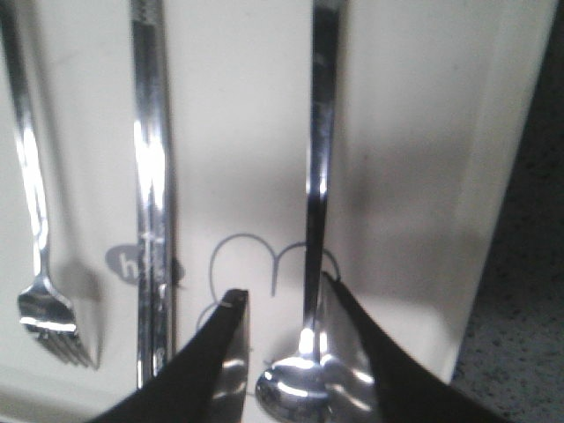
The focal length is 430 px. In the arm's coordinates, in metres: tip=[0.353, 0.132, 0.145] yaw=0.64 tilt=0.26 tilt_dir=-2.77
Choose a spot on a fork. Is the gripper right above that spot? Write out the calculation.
Fork: at (48, 317)
Spot straight below the gripper: (313, 265)
Error right in the image ~ -0.096 m
Error up in the image ~ -0.022 m
Image right, in the arm's axes = (cos(yaw), sin(yaw)) = (cos(0.64), sin(0.64)) = (0.802, 0.597)
Image up, in the arm's axes = (-sin(yaw), cos(yaw)) = (-0.597, 0.802)
Move = error right * image right + error up * image up = -0.096 * (0.802, 0.597) + (-0.022) * (-0.597, 0.802) = (-0.064, -0.075) m
Goal = tip + move = (0.353, 0.132) + (-0.064, -0.075) = (0.289, 0.057) m
Length of the move = sqrt((-0.064)**2 + (-0.075)**2) = 0.099 m
Lined up (within 0.02 m)? 0.099 >= 0.02, so no
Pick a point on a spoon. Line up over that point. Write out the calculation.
Spoon: at (293, 394)
Spot straight below the gripper: (313, 265)
Error right in the image ~ -0.007 m
Error up in the image ~ -0.052 m
Image right, in the arm's axes = (cos(yaw), sin(yaw)) = (cos(0.64), sin(0.64)) = (0.802, 0.597)
Image up, in the arm's axes = (-sin(yaw), cos(yaw)) = (-0.597, 0.802)
Move = error right * image right + error up * image up = -0.007 * (0.802, 0.597) + (-0.052) * (-0.597, 0.802) = (0.025, -0.046) m
Goal = tip + move = (0.353, 0.132) + (0.025, -0.046) = (0.378, 0.086) m
Length of the move = sqrt(0.025**2 + (-0.046)**2) = 0.052 m
Lined up already (within 0.02 m)? 0.052 >= 0.02, so no
